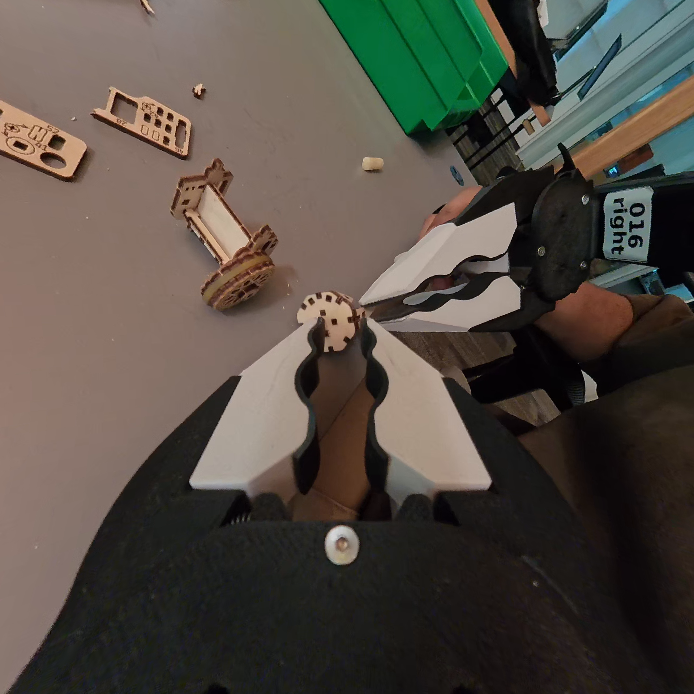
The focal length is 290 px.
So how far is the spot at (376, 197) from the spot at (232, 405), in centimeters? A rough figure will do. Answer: 25 cm
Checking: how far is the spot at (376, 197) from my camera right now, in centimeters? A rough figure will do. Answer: 27 cm
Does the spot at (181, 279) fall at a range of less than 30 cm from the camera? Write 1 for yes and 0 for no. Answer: 1
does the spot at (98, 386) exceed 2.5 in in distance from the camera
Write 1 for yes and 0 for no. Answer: 1
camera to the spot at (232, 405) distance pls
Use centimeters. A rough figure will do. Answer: 8 cm
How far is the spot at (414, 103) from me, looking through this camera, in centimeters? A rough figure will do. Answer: 34 cm
